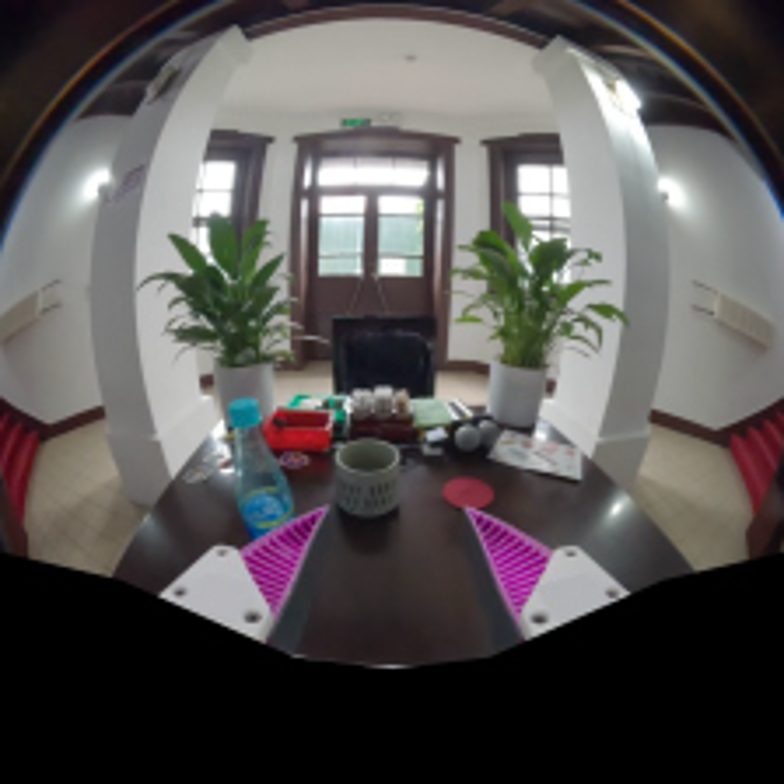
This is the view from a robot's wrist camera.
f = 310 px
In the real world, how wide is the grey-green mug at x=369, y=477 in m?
0.085 m
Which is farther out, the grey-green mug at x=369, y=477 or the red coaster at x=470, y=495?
the red coaster
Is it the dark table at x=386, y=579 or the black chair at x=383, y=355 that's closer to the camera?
the dark table
